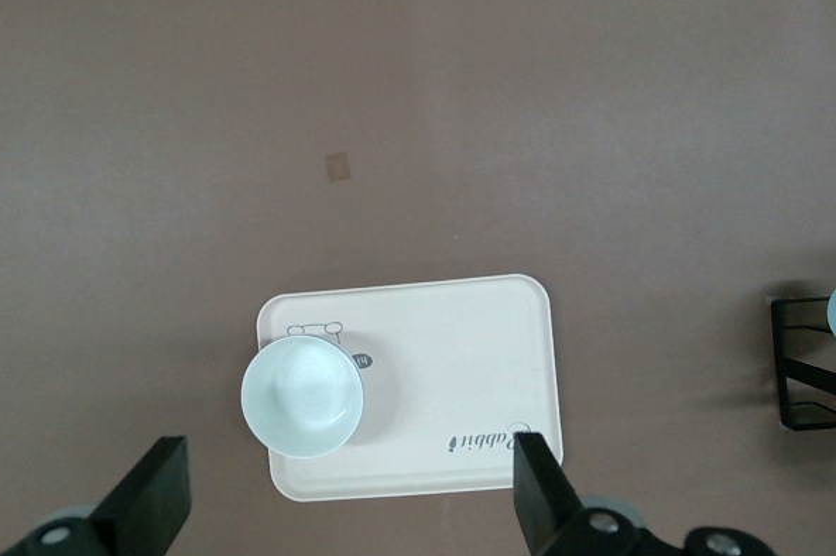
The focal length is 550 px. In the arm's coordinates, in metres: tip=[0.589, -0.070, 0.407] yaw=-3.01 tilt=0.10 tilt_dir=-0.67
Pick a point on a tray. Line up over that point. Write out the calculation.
Tray: pixel (455, 354)
Spot straight below the gripper: (407, 290)
Offset right in the picture ≈ 0.048 m
Offset up in the picture ≈ -0.069 m
Picture right, in the arm's axes = (cos(yaw), sin(yaw)) = (cos(-3.01), sin(-3.01)) = (-0.991, -0.131)
Picture up, in the arm's axes = (-sin(yaw), cos(yaw)) = (0.131, -0.991)
Move = offset right × picture right + offset up × picture up = 0.048 × (-0.991, -0.131) + (-0.069) × (0.131, -0.991) = (-0.057, 0.062) m
New position = tip + move = (0.589, -0.070) + (-0.057, 0.062) = (0.532, -0.008) m
Distance to move = √((-0.057)² + 0.062²) = 0.084 m
Lined up before moving (within 0.02 m)? 0.084 ≥ 0.02, so no
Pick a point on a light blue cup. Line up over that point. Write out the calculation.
Light blue cup: pixel (301, 394)
Spot straight below the gripper: (407, 290)
Offset right in the picture ≈ -0.113 m
Offset up in the picture ≈ -0.105 m
Picture right, in the arm's axes = (cos(yaw), sin(yaw)) = (cos(-3.01), sin(-3.01)) = (-0.991, -0.131)
Picture up, in the arm's axes = (-sin(yaw), cos(yaw)) = (0.131, -0.991)
Move = offset right × picture right + offset up × picture up = -0.113 × (-0.991, -0.131) + (-0.105) × (0.131, -0.991) = (0.098, 0.119) m
New position = tip + move = (0.589, -0.070) + (0.098, 0.119) = (0.687, 0.049) m
Distance to move = √(0.098² + 0.119²) = 0.154 m
Lined up before moving (within 0.02 m)? 0.154 ≥ 0.02, so no
